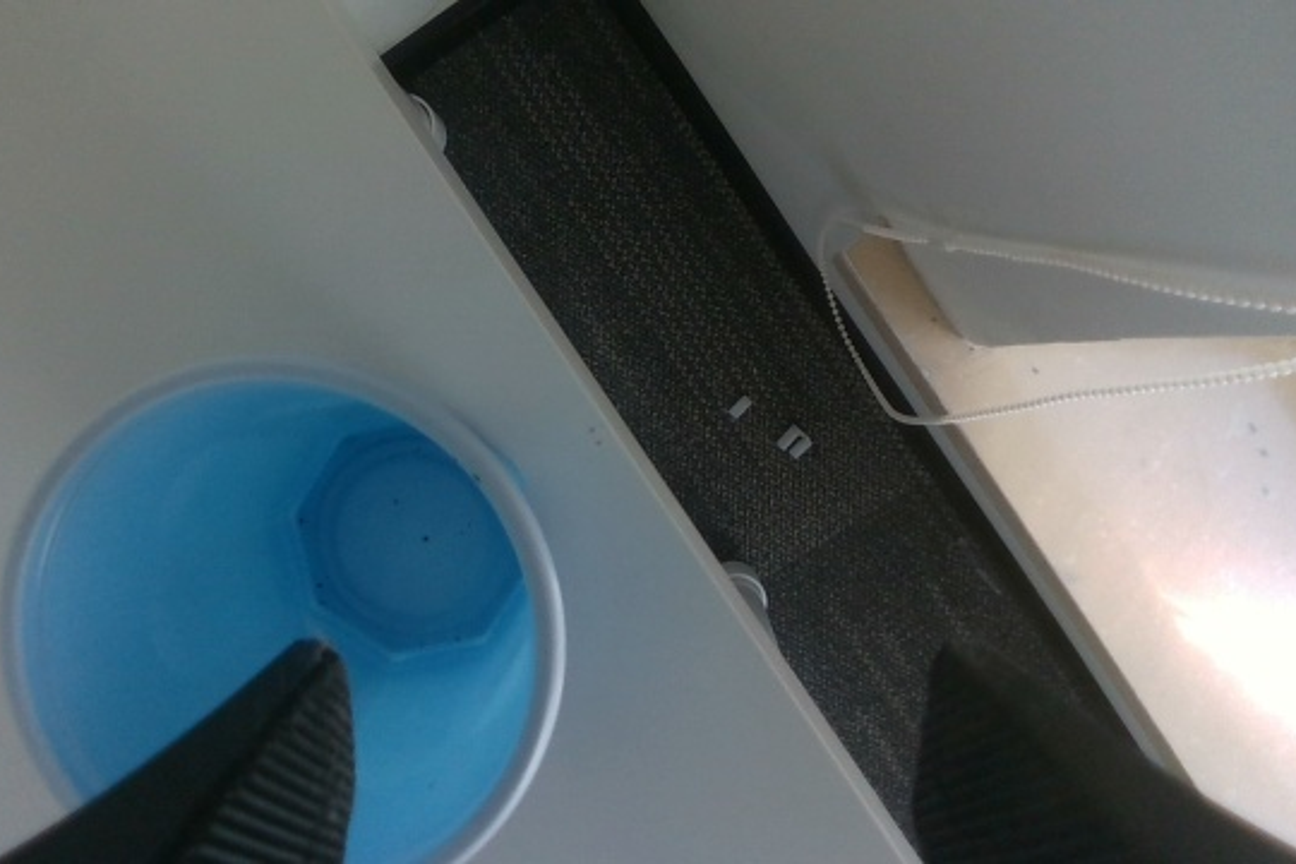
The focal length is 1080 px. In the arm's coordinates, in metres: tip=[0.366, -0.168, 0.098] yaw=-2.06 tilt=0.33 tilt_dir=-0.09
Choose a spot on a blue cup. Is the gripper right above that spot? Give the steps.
Blue cup: at (171, 577)
Going straight down, the gripper lands at: (676, 565)
Error right in the image ≈ -0.082 m
Error up in the image ≈ 0.004 m
Image right, in the arm's axes = (cos(yaw), sin(yaw)) = (cos(-2.06), sin(-2.06)) = (-0.470, -0.883)
Image up, in the arm's axes = (-sin(yaw), cos(yaw)) = (0.883, -0.470)
Move = error right × image right + error up × image up = -0.082 × (-0.470, -0.883) + 0.004 × (0.883, -0.470) = (0.042, 0.071) m
Goal = tip + move = (0.366, -0.168) + (0.042, 0.071) = (0.408, -0.097) m
Length of the move = √(0.042² + 0.071²) = 0.082 m
Lined up (within 0.02 m)? 0.082 ≥ 0.02, so no
